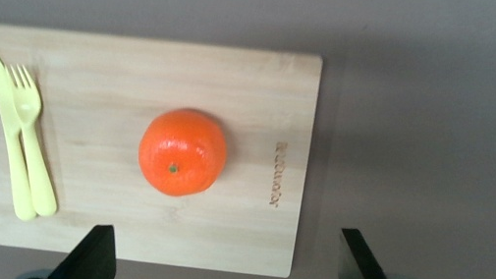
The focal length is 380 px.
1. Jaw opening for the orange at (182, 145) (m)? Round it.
0.07 meters
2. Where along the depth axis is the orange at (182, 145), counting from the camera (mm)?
309 millimeters
